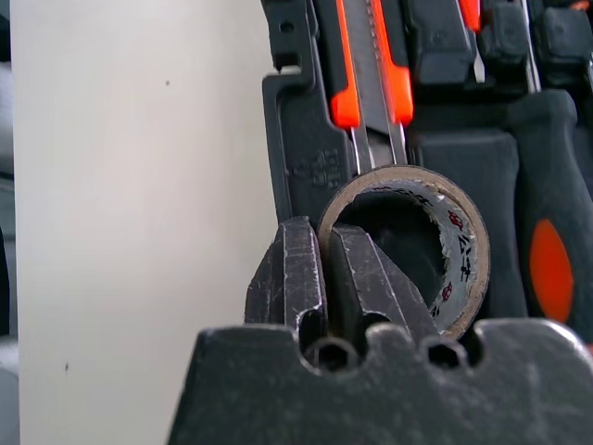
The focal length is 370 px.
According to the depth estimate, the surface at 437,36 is 13 cm from the camera.
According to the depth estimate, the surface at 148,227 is 13 cm from the camera.
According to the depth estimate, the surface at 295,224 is 11 cm from the camera.
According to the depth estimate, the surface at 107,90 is 14 cm from the camera.
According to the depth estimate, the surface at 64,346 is 12 cm from the camera.
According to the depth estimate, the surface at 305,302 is 7 cm from the camera.
